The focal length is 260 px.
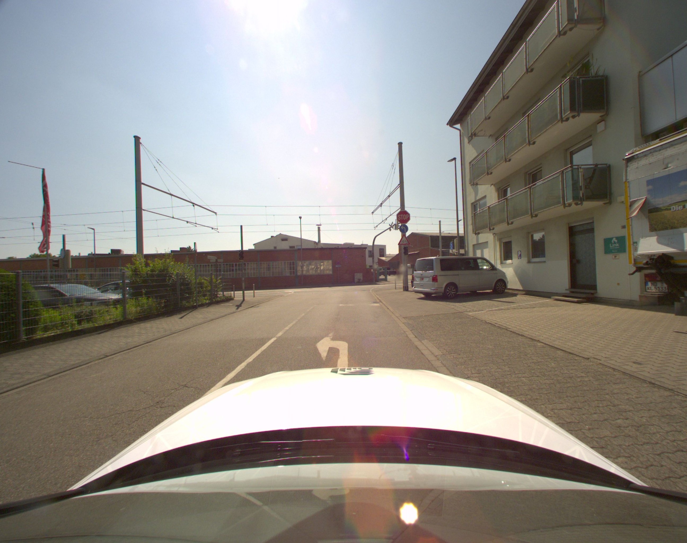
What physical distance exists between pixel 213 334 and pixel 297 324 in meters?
2.17

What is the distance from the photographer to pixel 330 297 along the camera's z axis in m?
16.3

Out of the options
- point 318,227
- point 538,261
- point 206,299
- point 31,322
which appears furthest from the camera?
point 318,227

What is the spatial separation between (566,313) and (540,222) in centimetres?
559

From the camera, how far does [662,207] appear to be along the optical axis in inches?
190

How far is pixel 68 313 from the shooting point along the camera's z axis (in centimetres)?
710

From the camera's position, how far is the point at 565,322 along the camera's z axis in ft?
19.7

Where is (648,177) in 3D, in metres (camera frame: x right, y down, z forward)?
(5.87, -1.78, 5.03)

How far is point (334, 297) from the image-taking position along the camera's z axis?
51.6 ft

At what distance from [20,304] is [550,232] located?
54.3 feet

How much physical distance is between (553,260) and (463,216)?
845 centimetres

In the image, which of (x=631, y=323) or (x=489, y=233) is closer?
(x=631, y=323)

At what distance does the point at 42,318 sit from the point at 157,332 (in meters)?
2.49

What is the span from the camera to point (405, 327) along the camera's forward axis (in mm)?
7072

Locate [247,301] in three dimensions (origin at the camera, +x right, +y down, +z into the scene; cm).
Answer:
(-572, 176, 1465)

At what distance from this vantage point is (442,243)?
160ft

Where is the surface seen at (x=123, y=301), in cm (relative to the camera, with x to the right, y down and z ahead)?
(-822, 115, 940)

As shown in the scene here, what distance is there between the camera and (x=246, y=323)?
26.6 ft

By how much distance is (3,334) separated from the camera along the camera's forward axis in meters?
5.47

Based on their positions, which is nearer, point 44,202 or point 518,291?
point 518,291

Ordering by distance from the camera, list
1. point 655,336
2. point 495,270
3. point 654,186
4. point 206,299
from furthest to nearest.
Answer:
point 206,299, point 495,270, point 654,186, point 655,336

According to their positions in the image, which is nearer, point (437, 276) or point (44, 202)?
point (437, 276)

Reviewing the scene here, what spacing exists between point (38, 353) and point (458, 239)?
19514 mm
